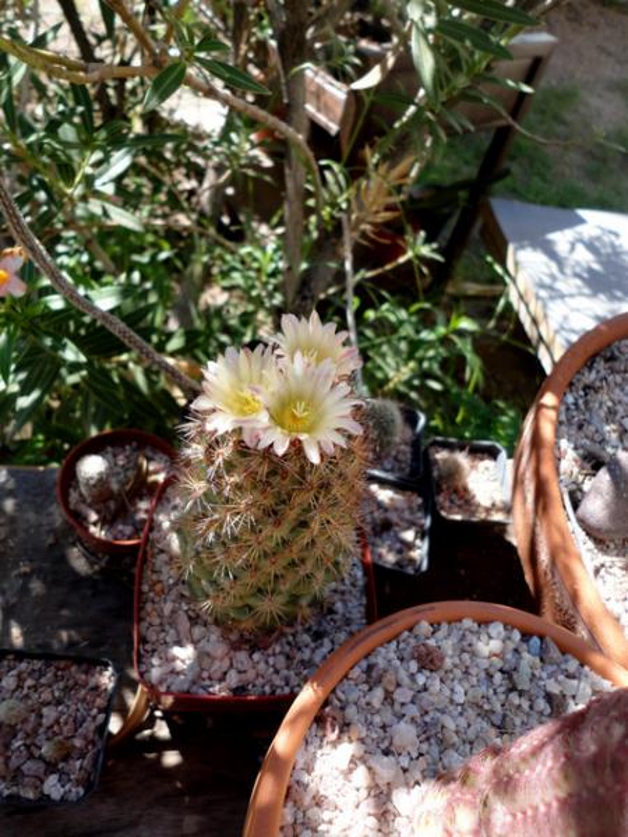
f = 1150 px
The nearer to the camera, of the black plastic pot at column 385, row 569 and the plant pot at column 218, row 698, is the plant pot.
The square plastic pot at column 498, row 477 lies at roughly 653 mm from the camera.
The Euclidean distance from the flowering cactus at column 271, row 476 to the plant pot at column 218, row 698 measures 117 mm.
The flowering cactus at column 271, row 476 is at a depth of 438 mm.
The range from the camera to pixel column 346, row 613 is 542 mm.
The camera is separated from pixel column 271, row 477 by 438 mm.
The distance of the black plastic pot at column 385, row 569 from the square plastic pot at column 498, row 477 is about 114 mm.
